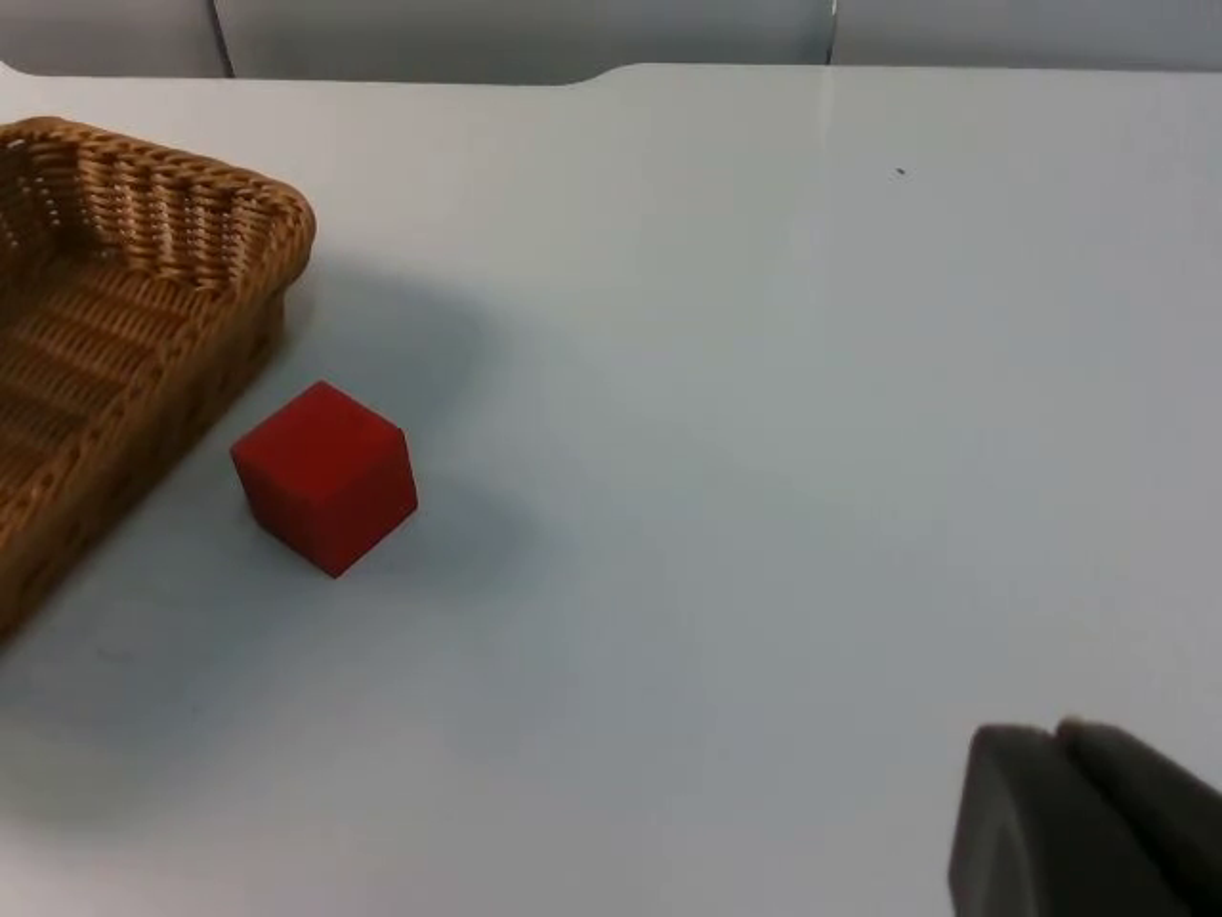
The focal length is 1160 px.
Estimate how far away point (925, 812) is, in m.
0.409
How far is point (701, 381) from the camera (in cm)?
55.8
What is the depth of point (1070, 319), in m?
0.583
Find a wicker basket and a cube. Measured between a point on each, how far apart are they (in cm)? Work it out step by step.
Wicker basket: at (149, 258), depth ≈ 60.3 cm
Cube: at (325, 467), depth ≈ 45.6 cm
Difference in the image plane ≈ 16.6 cm
Depth difference = 60.3 − 45.6 = 14.7 cm
Straight-line distance = √(difference in the image plane² + depth difference²) = √(16.6² + 14.7²) = 22.2 cm
